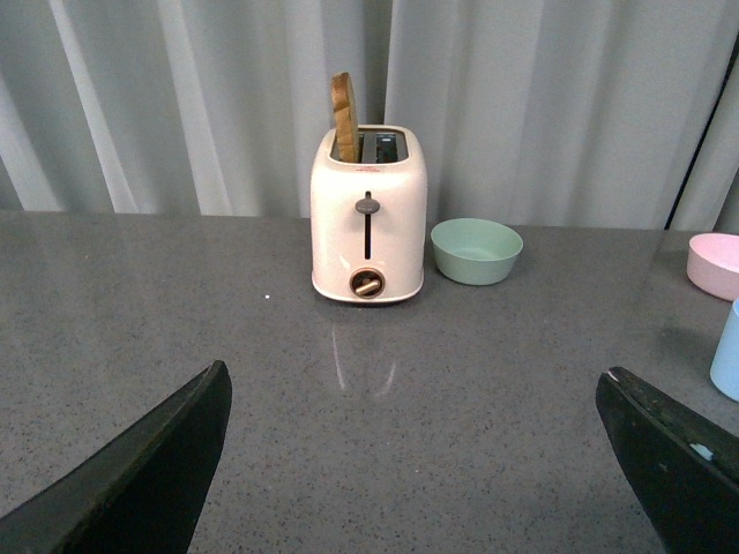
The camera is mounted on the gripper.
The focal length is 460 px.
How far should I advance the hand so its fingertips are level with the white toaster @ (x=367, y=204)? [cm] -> 34.4
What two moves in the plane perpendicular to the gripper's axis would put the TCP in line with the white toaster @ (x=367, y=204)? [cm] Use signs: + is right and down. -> [-1.0, 8.7]
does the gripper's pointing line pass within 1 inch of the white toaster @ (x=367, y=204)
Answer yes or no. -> No.
